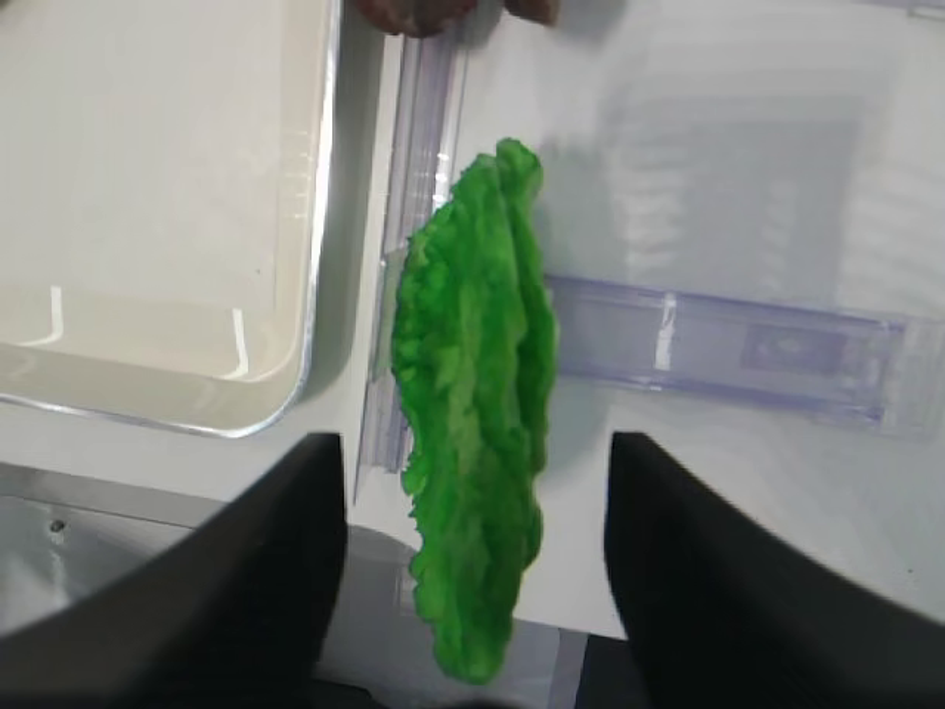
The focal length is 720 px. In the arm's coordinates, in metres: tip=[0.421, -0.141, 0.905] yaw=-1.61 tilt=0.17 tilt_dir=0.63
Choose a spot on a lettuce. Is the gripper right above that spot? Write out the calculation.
Lettuce: pixel (477, 429)
Going straight down, the gripper lands at: (492, 403)
Gap right in the picture ≈ -0.004 m
Gap up in the picture ≈ -0.006 m
Picture right, in the arm's axes = (cos(yaw), sin(yaw)) = (cos(-1.61), sin(-1.61)) = (-0.039, -0.999)
Picture up, in the arm's axes = (-sin(yaw), cos(yaw)) = (0.999, -0.039)
Move = gap right · picture right + gap up · picture up = -0.004 · (-0.039, -0.999) + (-0.006) · (0.999, -0.039) = (-0.006, 0.004) m
Target = tip + move = (0.421, -0.141) + (-0.006, 0.004) = (0.415, -0.137) m
Length of the move = √((-0.006)² + 0.004²) = 0.007 m
Lined up (within 0.02 m)? 0.007 < 0.02, so yes
